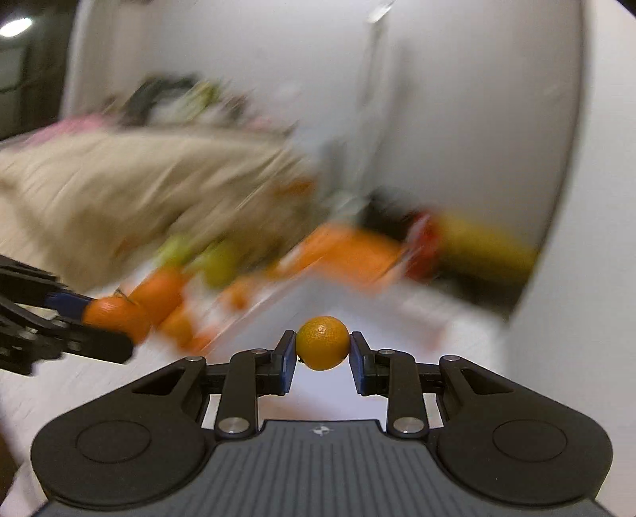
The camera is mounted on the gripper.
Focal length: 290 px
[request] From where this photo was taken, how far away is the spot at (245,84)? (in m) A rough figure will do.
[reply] Depth: 1.91 m.
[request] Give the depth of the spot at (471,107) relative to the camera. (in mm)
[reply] 1400 mm from the camera.
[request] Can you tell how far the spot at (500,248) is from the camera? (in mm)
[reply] Approximately 1255 mm.
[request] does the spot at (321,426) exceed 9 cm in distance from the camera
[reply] No
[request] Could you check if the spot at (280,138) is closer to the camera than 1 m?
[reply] No
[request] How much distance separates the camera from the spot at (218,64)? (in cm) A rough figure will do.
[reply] I'd estimate 192 cm.
